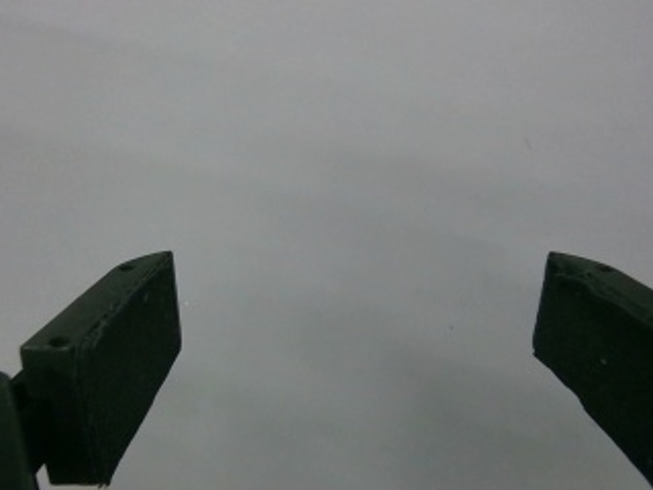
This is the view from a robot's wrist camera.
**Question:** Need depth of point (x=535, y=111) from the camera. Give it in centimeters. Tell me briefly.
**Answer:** Depth: 19.7 cm.

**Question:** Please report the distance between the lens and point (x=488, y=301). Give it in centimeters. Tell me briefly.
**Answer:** Point (x=488, y=301) sits about 14.7 cm away.

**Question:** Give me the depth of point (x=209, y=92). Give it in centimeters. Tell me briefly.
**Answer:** The depth is 19.6 cm.

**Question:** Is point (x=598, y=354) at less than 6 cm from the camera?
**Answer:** no

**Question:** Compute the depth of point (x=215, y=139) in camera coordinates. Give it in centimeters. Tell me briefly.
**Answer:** Depth: 18.1 cm.

